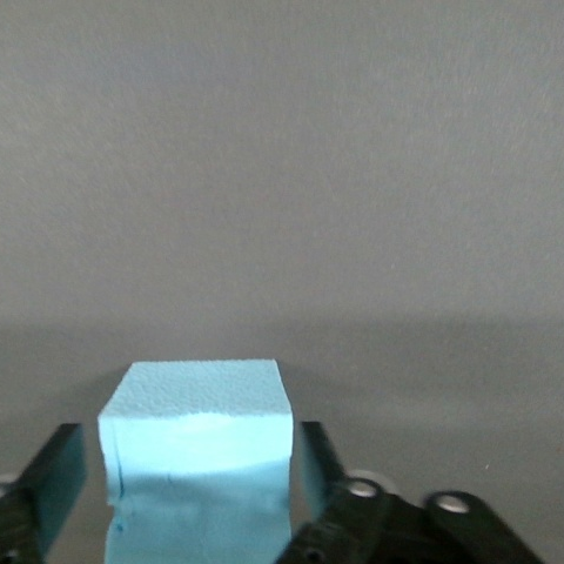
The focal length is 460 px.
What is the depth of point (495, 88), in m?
0.173
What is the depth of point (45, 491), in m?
0.123
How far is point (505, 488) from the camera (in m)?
0.194
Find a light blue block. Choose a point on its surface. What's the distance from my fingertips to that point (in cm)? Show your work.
Where the fingertips would meet: at (192, 459), depth ≈ 16.4 cm
Light blue block: at (197, 434), depth ≈ 14.1 cm
Forward = object depth - fingertip depth = 14.1 - 16.4 = -2.3 cm
Right of the fingertips ≈ 0.3 cm
Down from the fingertips ≈ -1.7 cm
Straight-line distance = √(forward² + right² + down²) = √((-2.3)² + 0.3² + (-1.7)²) = 2.9 cm
